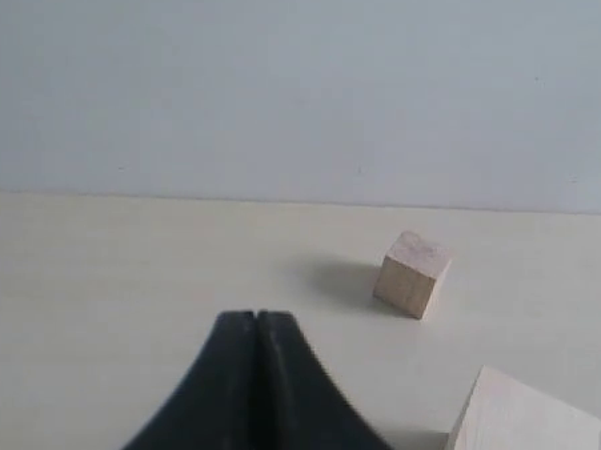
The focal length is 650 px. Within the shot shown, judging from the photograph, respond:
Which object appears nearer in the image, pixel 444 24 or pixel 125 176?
pixel 444 24

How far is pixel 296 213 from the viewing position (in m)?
0.704

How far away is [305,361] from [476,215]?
688 millimetres

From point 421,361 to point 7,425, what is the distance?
329 millimetres

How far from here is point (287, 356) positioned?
9.9 centimetres

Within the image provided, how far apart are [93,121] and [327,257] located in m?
0.264

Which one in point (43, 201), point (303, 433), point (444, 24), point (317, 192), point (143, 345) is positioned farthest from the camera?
point (317, 192)

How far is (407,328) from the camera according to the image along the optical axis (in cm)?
60.2

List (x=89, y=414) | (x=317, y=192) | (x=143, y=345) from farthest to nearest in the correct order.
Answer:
(x=317, y=192) → (x=143, y=345) → (x=89, y=414)

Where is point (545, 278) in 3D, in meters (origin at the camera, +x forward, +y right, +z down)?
(0.690, 0.246, 0.053)

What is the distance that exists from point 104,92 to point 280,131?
0.576ft

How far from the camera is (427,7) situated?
1.954 feet

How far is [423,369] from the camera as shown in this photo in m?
0.568

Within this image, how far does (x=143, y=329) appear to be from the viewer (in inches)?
21.54

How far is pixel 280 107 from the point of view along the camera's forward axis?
0.638 meters

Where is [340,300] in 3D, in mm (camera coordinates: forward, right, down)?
(614, 36, 69)

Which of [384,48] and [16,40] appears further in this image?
[384,48]

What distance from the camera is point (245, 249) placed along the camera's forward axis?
0.645 metres

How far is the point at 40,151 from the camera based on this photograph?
2.059 feet

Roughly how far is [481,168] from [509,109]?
74 millimetres

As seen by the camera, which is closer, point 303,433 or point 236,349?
point 303,433

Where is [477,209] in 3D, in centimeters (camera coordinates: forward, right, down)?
(76.7, 20.1, -1.8)

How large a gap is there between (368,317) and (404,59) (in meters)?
0.245
